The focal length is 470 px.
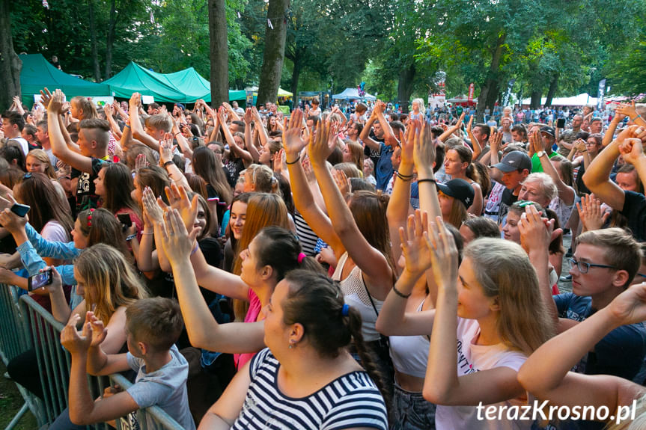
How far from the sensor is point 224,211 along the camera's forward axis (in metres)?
5.22

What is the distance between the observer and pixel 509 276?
6.66 feet

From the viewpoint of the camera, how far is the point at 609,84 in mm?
41188

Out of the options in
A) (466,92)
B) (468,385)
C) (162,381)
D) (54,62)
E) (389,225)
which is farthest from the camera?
(466,92)

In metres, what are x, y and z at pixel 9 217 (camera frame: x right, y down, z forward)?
(-2.15, 0.02, 3.20)

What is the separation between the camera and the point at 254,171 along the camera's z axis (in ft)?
14.3

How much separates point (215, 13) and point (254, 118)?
8059 mm

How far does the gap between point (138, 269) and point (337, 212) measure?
1.87 metres

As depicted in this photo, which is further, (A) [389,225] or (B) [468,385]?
(A) [389,225]

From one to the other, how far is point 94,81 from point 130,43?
645cm

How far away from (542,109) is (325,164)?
147ft

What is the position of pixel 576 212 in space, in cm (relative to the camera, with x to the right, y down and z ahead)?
(336, -4, 618)

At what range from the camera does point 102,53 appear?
97.6 ft

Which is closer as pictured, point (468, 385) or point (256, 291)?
point (468, 385)

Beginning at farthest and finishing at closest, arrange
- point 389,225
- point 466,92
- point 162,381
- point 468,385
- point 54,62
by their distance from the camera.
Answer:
1. point 466,92
2. point 54,62
3. point 389,225
4. point 162,381
5. point 468,385

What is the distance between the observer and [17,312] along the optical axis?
3.75m

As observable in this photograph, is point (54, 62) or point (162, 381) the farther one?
point (54, 62)

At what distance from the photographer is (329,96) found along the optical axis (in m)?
37.9

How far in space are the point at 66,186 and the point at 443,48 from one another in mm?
21245

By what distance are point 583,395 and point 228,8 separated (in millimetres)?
34777

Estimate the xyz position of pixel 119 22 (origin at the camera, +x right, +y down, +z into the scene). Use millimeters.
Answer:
(-12575, -11881, 28828)

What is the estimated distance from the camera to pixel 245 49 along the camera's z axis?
40406mm

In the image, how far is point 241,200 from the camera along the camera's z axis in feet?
12.0
